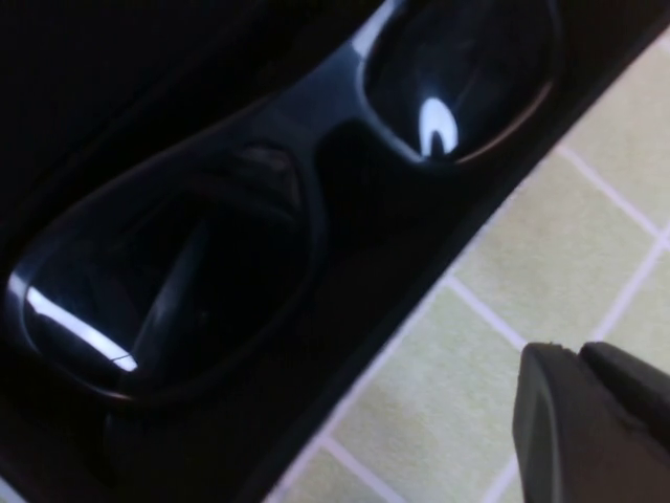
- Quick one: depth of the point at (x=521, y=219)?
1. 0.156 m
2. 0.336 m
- 1
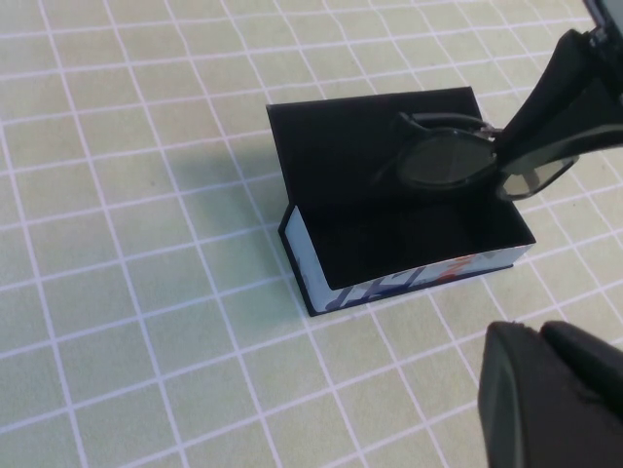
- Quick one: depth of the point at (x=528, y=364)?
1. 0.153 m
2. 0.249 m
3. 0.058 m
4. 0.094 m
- 4
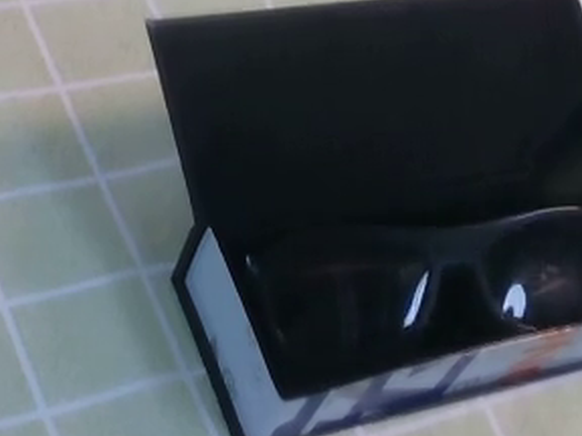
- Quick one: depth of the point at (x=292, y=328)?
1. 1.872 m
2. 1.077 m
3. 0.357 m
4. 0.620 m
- 3
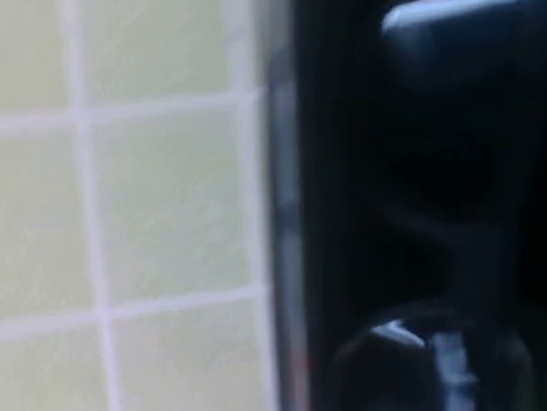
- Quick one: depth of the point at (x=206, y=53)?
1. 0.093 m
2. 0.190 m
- 2
